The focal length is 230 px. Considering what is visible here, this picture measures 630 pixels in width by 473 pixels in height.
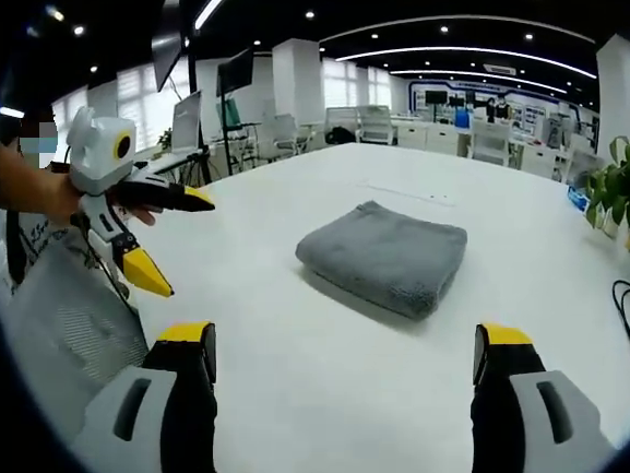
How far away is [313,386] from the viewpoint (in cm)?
17.5

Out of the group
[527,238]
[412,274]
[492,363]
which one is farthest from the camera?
[527,238]

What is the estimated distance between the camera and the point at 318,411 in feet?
0.501

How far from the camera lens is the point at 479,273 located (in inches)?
10.19

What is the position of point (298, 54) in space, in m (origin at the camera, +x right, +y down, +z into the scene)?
(-0.427, -3.580, 3.535)

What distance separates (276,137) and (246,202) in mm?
3370

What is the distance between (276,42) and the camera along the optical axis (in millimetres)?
3606

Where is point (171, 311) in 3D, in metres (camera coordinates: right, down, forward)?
(-0.198, 0.104, 0.262)

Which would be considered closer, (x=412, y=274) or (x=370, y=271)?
(x=412, y=274)

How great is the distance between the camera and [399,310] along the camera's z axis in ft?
0.724

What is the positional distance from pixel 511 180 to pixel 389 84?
687.4 cm

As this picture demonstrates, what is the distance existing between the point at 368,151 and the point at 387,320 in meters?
0.934

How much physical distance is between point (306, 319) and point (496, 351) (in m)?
0.204

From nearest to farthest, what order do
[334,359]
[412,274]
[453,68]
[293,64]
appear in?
[334,359] → [412,274] → [293,64] → [453,68]

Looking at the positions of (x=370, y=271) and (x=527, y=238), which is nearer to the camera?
(x=370, y=271)

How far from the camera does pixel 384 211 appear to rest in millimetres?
363

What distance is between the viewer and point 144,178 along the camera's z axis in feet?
0.722

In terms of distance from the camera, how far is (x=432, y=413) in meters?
0.130

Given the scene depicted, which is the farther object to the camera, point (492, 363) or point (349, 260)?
point (349, 260)

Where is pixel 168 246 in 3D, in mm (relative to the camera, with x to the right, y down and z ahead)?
(-310, 24, 419)

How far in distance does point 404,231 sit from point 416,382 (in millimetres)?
203

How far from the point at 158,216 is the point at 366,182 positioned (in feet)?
2.022

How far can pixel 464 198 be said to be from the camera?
47.3cm
